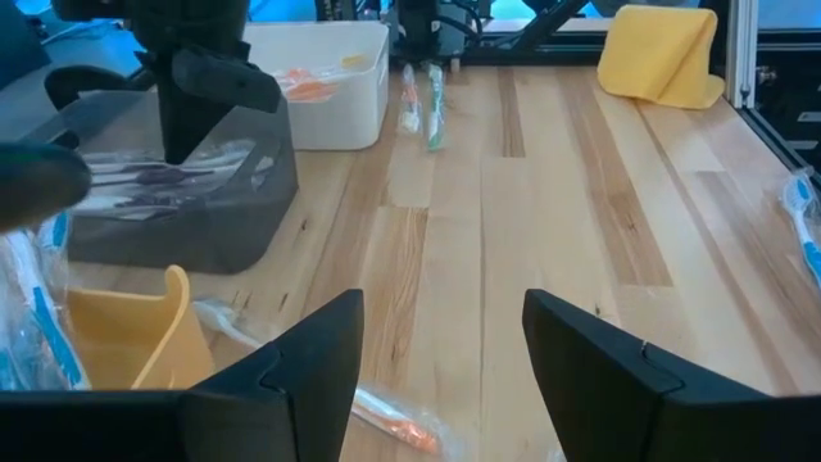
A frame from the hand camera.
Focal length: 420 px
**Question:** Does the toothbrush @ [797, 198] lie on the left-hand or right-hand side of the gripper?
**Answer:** Right.

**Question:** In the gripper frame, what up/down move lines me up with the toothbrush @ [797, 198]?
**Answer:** 3 cm down.

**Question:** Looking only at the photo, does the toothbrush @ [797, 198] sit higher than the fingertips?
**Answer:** Yes.

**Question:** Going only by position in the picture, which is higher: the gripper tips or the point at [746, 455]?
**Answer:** The gripper tips.

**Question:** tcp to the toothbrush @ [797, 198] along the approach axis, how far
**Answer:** 21 cm.

